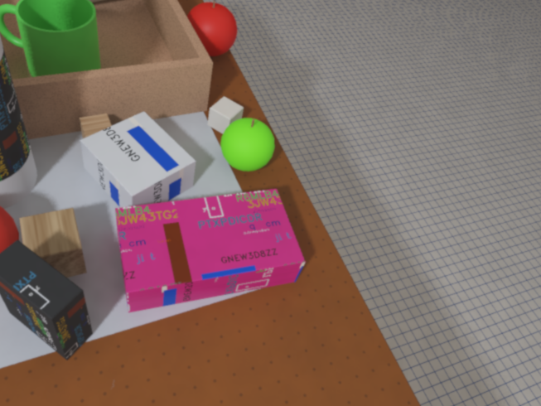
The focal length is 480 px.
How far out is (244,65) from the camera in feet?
5.687

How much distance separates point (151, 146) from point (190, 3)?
36.7 cm

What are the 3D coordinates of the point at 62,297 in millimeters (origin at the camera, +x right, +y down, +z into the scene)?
(-149, 67, 338)

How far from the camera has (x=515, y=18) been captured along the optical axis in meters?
2.380

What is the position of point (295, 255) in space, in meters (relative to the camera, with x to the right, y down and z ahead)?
(0.023, 0.049, 0.451)

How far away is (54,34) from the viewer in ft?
1.696

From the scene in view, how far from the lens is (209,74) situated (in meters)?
0.561

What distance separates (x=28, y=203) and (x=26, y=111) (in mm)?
100

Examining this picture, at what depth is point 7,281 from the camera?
336 mm

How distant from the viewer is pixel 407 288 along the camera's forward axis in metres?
1.283

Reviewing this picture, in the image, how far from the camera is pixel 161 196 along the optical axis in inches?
19.36

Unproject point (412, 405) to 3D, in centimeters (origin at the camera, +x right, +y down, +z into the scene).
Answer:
(12.5, 17.9, 43.1)

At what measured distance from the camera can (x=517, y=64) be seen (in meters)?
2.111

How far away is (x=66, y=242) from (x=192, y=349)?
0.472ft

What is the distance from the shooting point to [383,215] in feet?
4.664
